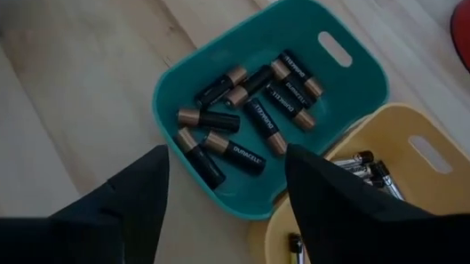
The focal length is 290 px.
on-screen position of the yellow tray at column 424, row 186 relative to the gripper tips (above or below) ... below
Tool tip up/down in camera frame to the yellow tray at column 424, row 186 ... down
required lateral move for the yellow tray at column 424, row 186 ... right
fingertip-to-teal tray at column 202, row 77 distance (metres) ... 0.12
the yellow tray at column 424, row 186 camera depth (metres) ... 0.21
